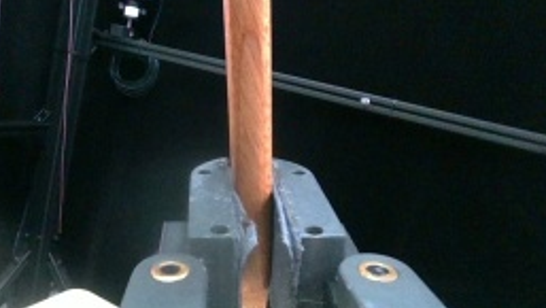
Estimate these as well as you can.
Prompt: Which sits further from the lens, the handle at x=247, y=73 or point x=18, y=49?
Response: point x=18, y=49

Prompt: Are the camera and point x=126, y=202 less than 81 centimetres apart? Write 1 for yes and 0 for no.
Response: 0

Prompt: Tell me the distance between the camera and point x=540, y=192. Give it in cm. Digits only.
Response: 109

